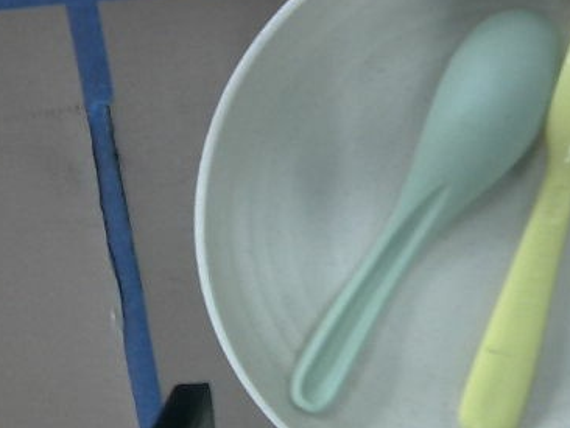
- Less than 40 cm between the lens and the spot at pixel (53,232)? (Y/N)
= Y
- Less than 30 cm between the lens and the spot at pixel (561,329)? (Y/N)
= Y
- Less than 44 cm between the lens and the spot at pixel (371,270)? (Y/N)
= Y
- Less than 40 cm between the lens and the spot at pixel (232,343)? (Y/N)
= Y
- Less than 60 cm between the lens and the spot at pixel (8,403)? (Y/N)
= Y
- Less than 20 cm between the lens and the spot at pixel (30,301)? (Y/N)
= N
